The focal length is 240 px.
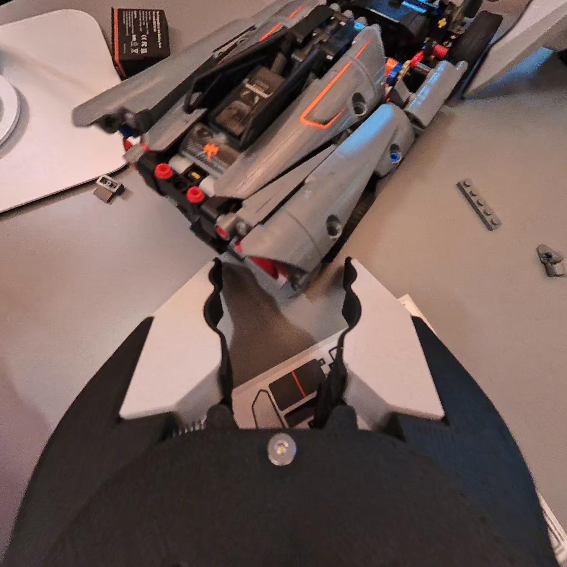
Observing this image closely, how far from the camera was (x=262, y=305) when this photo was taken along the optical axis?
15.0 cm

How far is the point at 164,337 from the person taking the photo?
8.0 centimetres

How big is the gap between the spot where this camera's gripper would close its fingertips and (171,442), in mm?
115

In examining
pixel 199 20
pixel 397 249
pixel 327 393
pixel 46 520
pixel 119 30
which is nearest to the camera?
pixel 46 520

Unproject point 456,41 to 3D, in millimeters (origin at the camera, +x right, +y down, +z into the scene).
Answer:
(116, -163, 160)

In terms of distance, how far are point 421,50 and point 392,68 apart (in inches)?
0.93

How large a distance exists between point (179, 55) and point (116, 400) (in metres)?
0.139

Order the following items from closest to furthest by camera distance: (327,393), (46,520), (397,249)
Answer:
(46,520), (327,393), (397,249)

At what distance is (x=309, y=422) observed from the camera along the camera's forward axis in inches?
5.32

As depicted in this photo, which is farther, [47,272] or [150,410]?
[47,272]

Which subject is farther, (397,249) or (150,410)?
(397,249)

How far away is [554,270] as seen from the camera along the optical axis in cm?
15.1

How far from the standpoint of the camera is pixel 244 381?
0.458ft

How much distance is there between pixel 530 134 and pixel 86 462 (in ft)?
1.000

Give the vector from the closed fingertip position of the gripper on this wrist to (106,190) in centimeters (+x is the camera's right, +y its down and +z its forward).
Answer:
(-12.1, -4.8, 1.0)

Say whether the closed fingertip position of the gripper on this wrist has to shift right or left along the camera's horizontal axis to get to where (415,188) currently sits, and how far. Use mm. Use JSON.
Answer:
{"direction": "right", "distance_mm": 95}

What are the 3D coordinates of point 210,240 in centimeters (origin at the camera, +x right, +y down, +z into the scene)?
(-3.4, -2.0, 11.1)

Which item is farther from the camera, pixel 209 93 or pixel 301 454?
pixel 209 93

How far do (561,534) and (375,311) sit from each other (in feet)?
0.543

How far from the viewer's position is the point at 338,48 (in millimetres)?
104

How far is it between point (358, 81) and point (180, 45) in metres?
0.188

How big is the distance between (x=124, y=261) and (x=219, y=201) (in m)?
0.106

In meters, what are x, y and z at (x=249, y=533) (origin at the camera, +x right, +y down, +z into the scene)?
(-0.006, 0.041, 0.039)

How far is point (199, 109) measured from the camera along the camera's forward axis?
94 millimetres

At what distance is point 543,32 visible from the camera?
0.147 m

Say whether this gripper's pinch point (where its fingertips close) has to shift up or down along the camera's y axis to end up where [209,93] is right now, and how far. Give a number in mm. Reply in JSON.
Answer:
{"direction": "up", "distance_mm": 58}

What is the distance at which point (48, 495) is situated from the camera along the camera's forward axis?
1.82 inches
